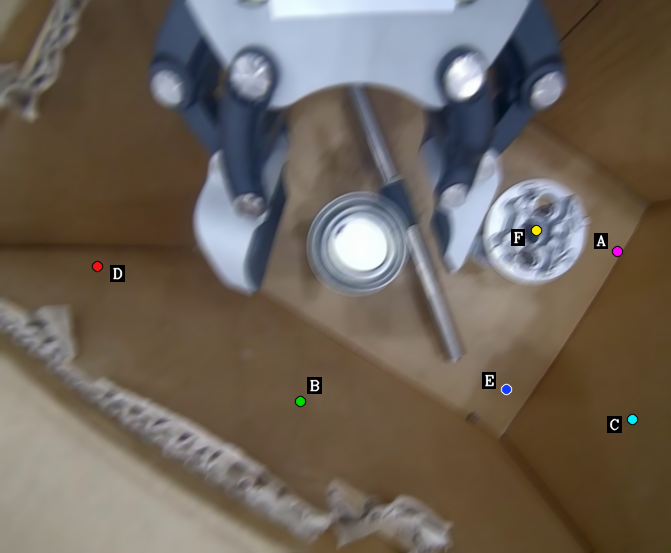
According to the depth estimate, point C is 14.4 cm from the camera.
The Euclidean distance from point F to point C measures 12.4 cm.
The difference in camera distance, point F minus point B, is 5.5 cm.
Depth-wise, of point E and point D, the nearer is point D.
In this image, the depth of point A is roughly 21.0 cm.
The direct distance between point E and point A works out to 13.9 cm.
